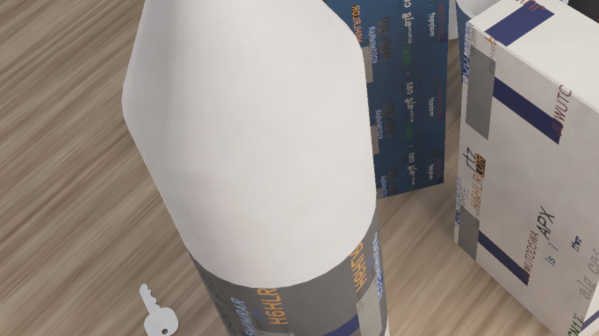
[request] how far away is the key at (x=158, y=318) from the camera in this shot
Answer in a sentence.
[reply] The scene depth at the key at (x=158, y=318) is 471 mm.
[request] Who is nearer to the camera, the spot at (x=6, y=227) or the box at (x=561, y=159)? Answer in a sentence.
[reply] Measured from the camera, the closer of the spot at (x=6, y=227) and the box at (x=561, y=159) is the box at (x=561, y=159).
[request] How far is the spot at (x=258, y=285) from where the picture was taken? Answer in a sentence.
[reply] From the lens, the spot at (x=258, y=285) is about 300 mm away.
[request] Let me know the depth of the spot at (x=73, y=52). Answer in a sentence.
[reply] As far as I can tell, the spot at (x=73, y=52) is 642 mm from the camera.
[request] How far does the camera sit from the spot at (x=443, y=172)? Answer in a sentence.
[reply] From the lens, the spot at (x=443, y=172) is about 498 mm away.
[request] farther from camera: the spot at (x=0, y=239) than the spot at (x=228, y=139)? Return a boolean.
[reply] True
